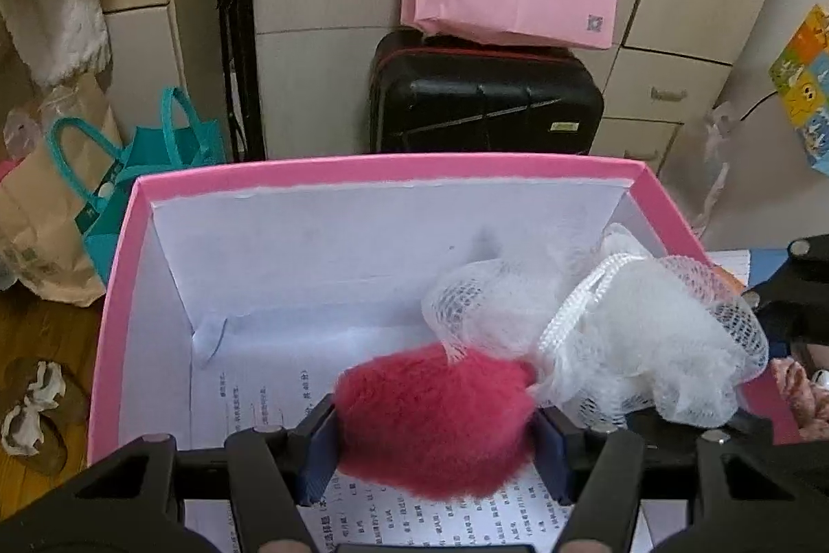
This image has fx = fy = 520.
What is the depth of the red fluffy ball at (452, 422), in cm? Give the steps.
Real span ≈ 5.3 cm
Edges: (337, 412), (528, 430)
Apparent span = √((528 − 337)² + (430 − 412)²) = 192 px
Distance from the camera = focal length × real span ÷ apparent span = 520 × 5.3 ÷ 192 = 14.4 cm
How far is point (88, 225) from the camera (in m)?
0.712
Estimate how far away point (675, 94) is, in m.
1.012
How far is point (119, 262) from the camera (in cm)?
13.5
